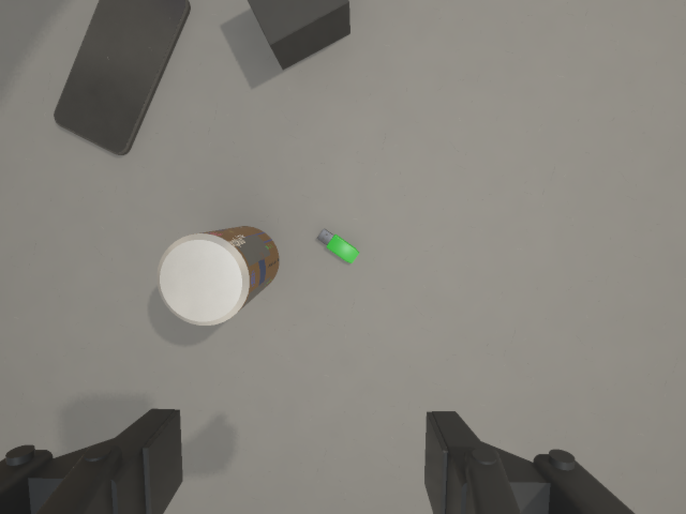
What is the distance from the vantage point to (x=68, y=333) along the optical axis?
421mm

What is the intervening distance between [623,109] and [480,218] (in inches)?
6.35

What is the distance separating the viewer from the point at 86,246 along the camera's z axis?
0.41 meters

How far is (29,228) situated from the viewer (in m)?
0.41

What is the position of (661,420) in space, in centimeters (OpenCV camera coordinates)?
(32.1, 16.4, 41.3)

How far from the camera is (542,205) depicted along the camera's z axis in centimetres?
39.1

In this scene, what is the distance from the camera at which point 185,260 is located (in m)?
0.28

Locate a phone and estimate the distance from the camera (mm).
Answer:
[119, 70], 380 mm

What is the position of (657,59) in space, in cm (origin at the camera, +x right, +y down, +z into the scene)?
(28.5, -17.9, 37.2)

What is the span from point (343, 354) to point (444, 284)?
123 mm

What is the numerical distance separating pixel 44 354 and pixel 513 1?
57.3 centimetres

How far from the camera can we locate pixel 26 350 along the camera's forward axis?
1.394 feet

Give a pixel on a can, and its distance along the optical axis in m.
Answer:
(215, 273), 0.284 m

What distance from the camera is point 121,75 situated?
381mm

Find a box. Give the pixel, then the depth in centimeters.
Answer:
(301, 26), 32.1 centimeters

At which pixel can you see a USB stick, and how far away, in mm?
(339, 245), 394 mm

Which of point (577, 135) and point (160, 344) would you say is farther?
point (160, 344)

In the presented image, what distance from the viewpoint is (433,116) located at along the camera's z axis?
384 mm

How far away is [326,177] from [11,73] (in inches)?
12.46

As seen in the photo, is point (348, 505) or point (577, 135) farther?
point (348, 505)
